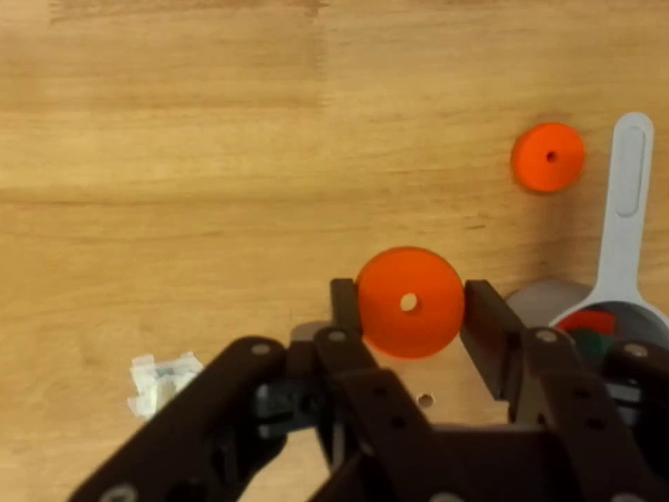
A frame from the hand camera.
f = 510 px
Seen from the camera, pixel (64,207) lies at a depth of 26.6 centimetres.
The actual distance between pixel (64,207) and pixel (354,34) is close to 17.6 centimetres.
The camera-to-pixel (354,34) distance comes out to 26.3 centimetres.
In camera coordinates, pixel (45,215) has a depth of 26.6 centimetres.
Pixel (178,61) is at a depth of 25.6 centimetres.
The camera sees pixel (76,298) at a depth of 27.8 centimetres.
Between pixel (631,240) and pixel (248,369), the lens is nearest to pixel (248,369).
